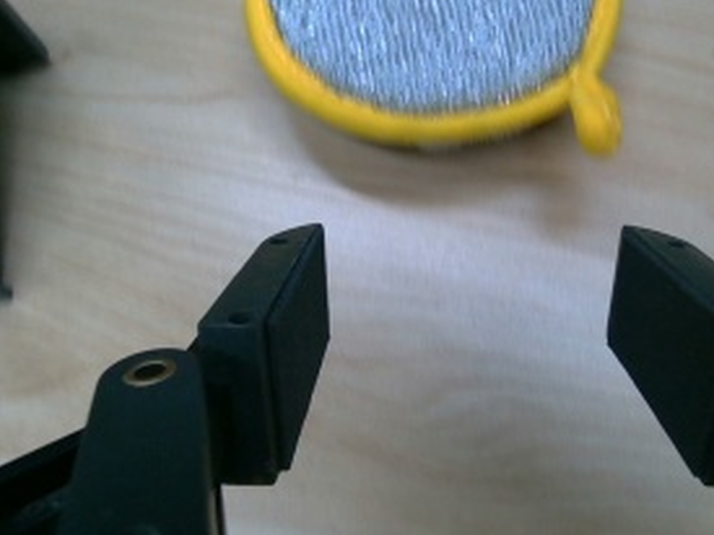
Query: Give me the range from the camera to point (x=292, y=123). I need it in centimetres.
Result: 19.0 centimetres.
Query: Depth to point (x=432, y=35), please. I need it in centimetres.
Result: 16.0 centimetres.
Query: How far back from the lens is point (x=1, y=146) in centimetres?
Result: 20.4 centimetres.
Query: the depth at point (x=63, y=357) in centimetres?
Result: 17.2 centimetres.
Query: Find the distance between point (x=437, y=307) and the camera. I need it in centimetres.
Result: 16.0 centimetres.
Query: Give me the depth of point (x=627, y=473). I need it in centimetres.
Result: 13.7 centimetres.
